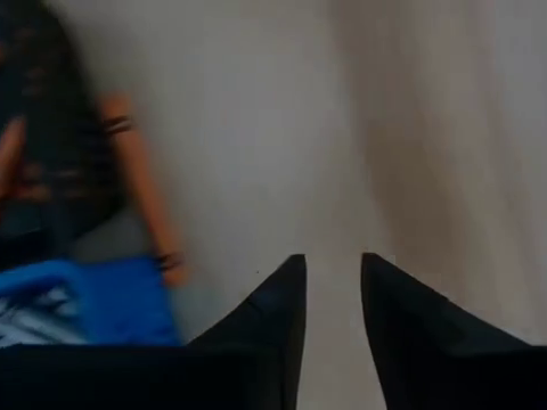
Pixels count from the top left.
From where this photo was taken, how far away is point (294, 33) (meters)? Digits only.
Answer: 0.142
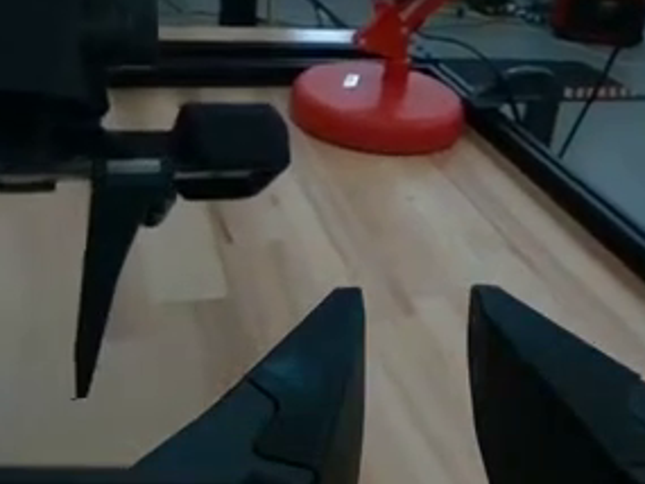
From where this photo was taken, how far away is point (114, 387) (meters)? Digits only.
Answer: 0.329
